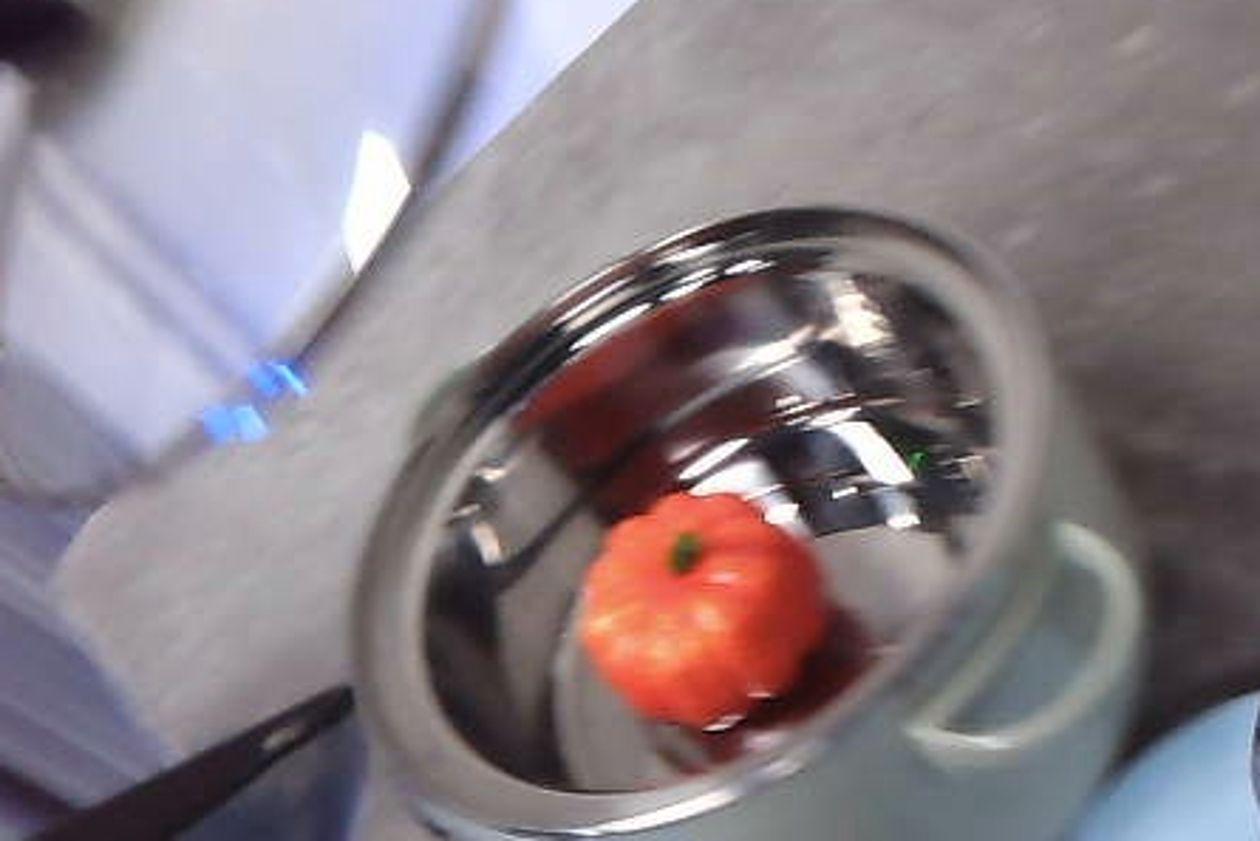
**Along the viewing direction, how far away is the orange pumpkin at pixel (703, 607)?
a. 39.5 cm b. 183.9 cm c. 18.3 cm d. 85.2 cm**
a

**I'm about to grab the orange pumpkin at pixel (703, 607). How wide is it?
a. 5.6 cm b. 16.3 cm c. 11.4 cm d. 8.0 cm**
d

